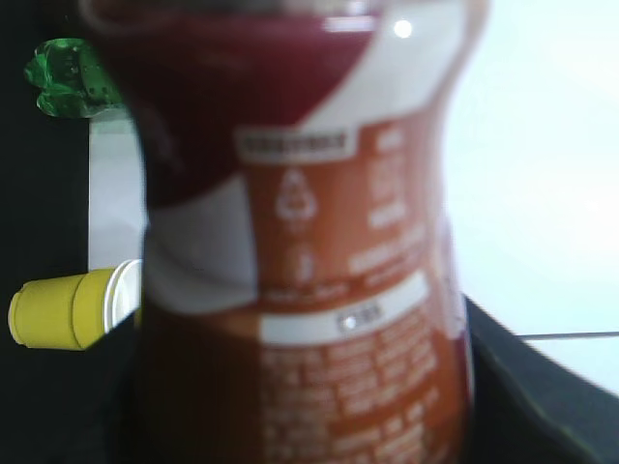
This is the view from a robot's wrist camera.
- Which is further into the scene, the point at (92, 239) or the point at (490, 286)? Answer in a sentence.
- I think the point at (490, 286).
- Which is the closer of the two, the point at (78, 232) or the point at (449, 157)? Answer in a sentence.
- It's the point at (78, 232).
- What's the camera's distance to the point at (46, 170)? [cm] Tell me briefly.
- Close to 26.1 cm.
